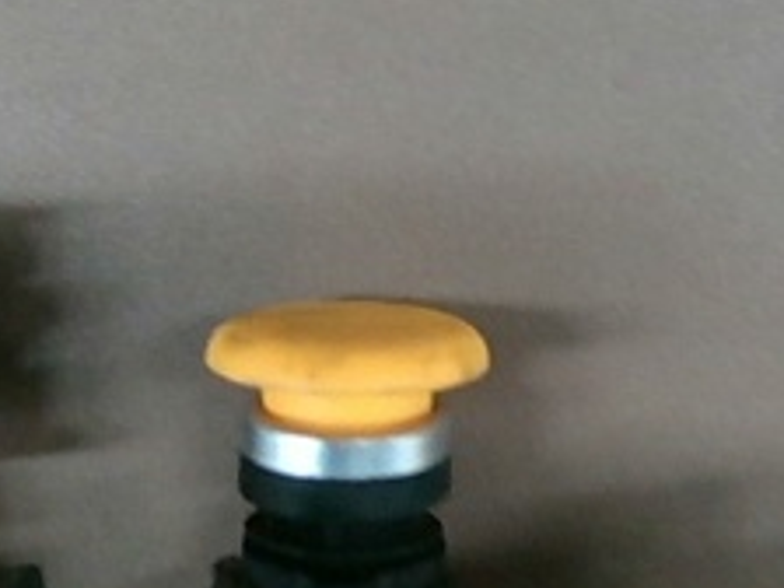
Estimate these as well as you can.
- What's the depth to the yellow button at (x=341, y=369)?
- 0.180 metres
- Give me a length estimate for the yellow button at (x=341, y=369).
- 0.037 metres
